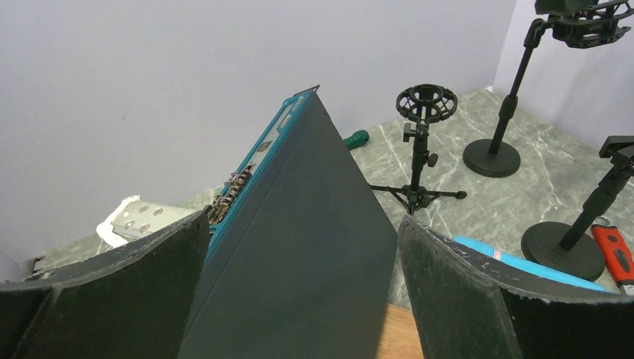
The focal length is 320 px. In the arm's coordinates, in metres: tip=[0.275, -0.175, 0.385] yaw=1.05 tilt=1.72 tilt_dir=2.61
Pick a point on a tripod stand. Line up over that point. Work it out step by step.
Tripod stand: at (425, 100)
Where the gripper would land: below the image
Offset right in the image ≈ 0.160 m
Offset up in the image ≈ 0.364 m
Image right, in the arm's axes = (cos(yaw), sin(yaw)) = (cos(1.05), sin(1.05)) = (0.498, 0.867)
Image up, in the arm's axes = (-sin(yaw), cos(yaw)) = (-0.867, 0.498)
Move = offset right × image right + offset up × image up = 0.160 × (0.498, 0.867) + 0.364 × (-0.867, 0.498) = (-0.236, 0.320) m
Goal = tip + move = (0.275, -0.175) + (-0.236, 0.320) = (0.039, 0.145) m
Distance to move = √((-0.236)² + 0.320²) = 0.398 m
Lined up before the move (within 0.02 m)? 0.398 ≥ 0.02, so no
